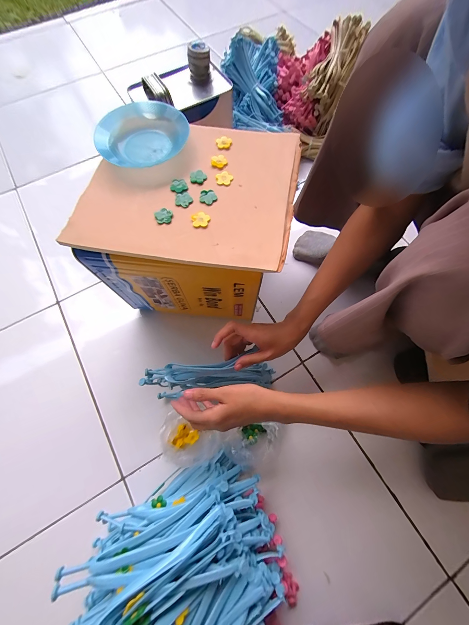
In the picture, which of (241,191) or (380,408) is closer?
(380,408)

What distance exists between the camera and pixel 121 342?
49.9 centimetres

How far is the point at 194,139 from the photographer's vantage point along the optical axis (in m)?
0.349

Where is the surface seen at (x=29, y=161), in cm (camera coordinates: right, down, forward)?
(-89.1, -66.0, 102.1)

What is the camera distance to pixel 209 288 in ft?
1.202

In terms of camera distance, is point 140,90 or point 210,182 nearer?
point 210,182

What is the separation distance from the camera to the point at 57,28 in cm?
90.7

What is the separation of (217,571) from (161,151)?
22.00 inches

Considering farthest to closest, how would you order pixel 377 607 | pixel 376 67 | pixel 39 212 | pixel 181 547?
1. pixel 39 212
2. pixel 377 607
3. pixel 181 547
4. pixel 376 67

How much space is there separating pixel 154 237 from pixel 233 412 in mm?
241

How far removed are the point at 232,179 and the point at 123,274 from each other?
0.208 meters

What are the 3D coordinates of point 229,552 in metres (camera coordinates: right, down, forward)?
(-0.006, 0.313, 0.306)

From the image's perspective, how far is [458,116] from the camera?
0.191m

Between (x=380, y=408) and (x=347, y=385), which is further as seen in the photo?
(x=347, y=385)

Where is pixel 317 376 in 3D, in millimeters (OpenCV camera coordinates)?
(171, 132, 479)

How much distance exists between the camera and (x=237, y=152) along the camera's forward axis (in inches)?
13.42

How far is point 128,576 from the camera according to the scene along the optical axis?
0.278 metres

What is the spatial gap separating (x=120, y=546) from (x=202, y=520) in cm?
10.4

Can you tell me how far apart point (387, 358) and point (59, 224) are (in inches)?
40.61

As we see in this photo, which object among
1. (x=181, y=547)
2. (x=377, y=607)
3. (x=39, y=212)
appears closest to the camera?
(x=181, y=547)

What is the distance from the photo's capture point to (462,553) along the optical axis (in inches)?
15.01

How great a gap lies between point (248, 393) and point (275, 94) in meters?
0.795

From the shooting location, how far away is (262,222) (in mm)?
301
